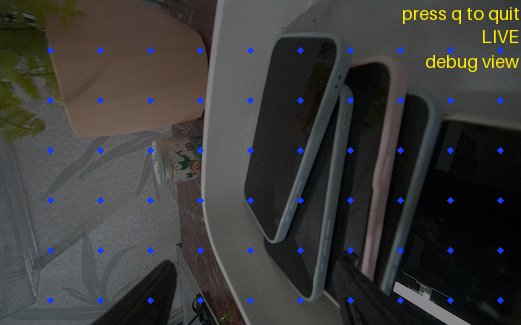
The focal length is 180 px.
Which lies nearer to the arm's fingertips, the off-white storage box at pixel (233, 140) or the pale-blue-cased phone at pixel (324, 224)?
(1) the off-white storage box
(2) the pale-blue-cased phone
(2)
